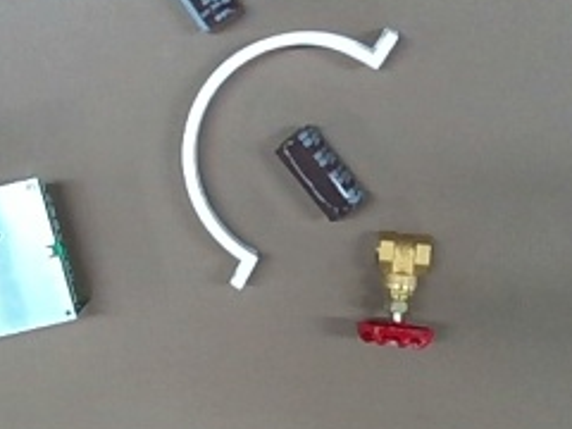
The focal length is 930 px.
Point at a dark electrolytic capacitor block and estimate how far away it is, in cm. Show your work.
Location: (325, 177)
Endpoints: (291, 134), (351, 211)
Apparent size = sqrt((351 - 291)^2 + (211 - 134)^2) = 98 px
Real size: about 6.4 cm
Depth = focal length * real size / apparent size = 930 * 6.4 / 98 = 60.7 cm
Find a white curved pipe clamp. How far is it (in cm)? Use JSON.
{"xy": [372, 53], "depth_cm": 59.7}
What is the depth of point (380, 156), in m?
0.63
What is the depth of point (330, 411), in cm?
65.5
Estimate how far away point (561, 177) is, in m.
0.62
